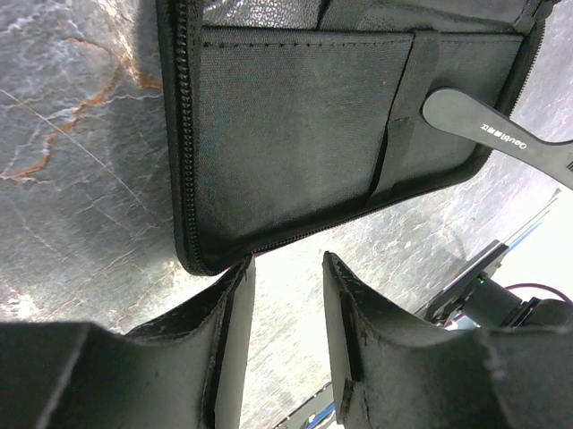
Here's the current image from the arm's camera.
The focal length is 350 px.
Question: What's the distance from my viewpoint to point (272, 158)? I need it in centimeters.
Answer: It's roughly 12.8 centimeters from the lens.

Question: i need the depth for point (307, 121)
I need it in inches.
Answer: Somewhere near 5.1 inches.

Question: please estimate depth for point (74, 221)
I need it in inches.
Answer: Roughly 3.9 inches from the viewpoint.

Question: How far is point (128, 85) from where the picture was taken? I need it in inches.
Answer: Around 3.5 inches.

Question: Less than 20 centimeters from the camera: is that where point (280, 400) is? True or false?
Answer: False

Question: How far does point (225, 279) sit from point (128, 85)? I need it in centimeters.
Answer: approx 6.1 centimeters

